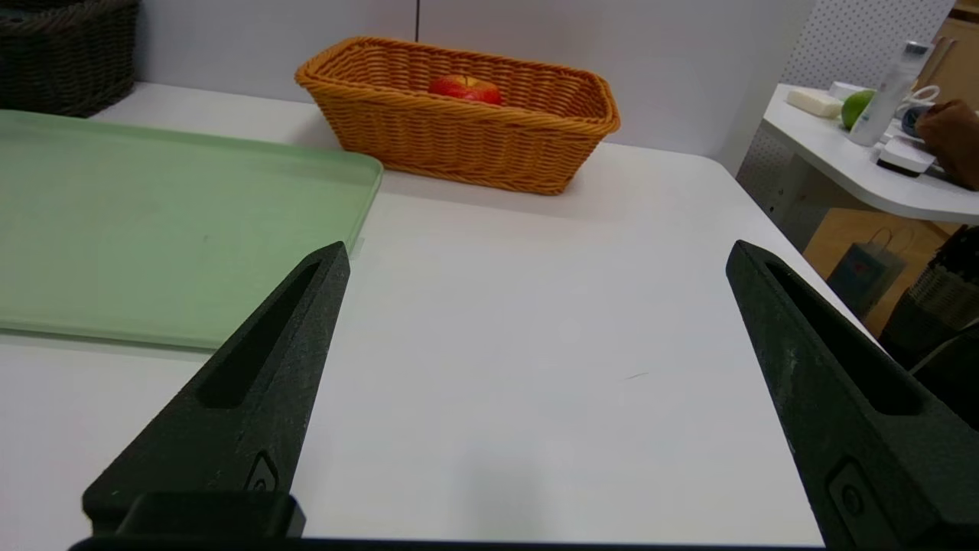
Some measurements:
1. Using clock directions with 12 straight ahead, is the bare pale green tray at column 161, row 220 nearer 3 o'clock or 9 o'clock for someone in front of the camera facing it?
3 o'clock
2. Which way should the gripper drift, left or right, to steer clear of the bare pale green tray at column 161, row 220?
right
